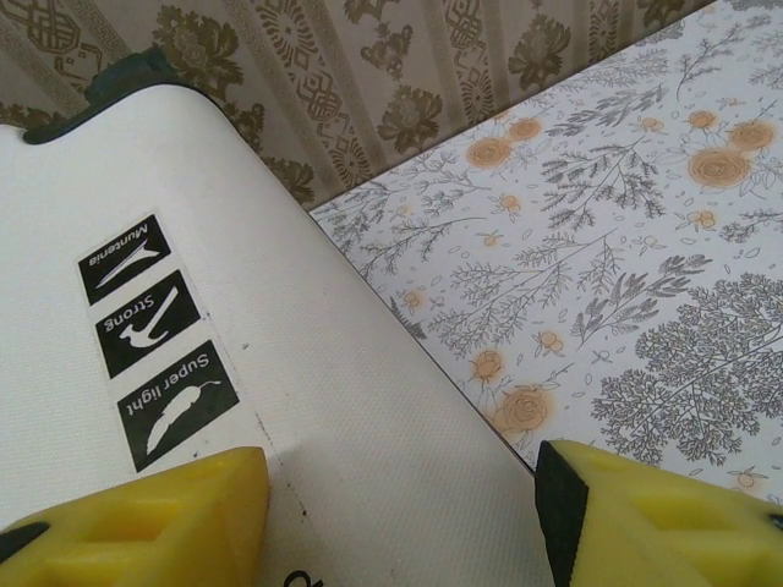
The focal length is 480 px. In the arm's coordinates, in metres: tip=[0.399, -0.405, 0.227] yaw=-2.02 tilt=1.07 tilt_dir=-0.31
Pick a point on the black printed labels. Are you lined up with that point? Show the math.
Black printed labels: pixel (129, 356)
Spot straight below the gripper: (406, 470)
Offset right in the picture ≈ -0.071 m
Offset up in the picture ≈ 0.032 m
Picture right, in the arm's axes = (cos(yaw), sin(yaw)) = (cos(-2.02), sin(-2.02)) = (-0.434, -0.901)
Picture up, in the arm's axes = (-sin(yaw), cos(yaw)) = (0.901, -0.434)
Move = offset right × picture right + offset up × picture up = -0.071 × (-0.434, -0.901) + 0.032 × (0.901, -0.434) = (0.060, 0.050) m
New position = tip + move = (0.399, -0.405) + (0.060, 0.050) = (0.459, -0.355) m
Length of the move = √(0.060² + 0.050²) = 0.078 m
Lined up (within 0.02 m)? 0.078 ≥ 0.02, so no
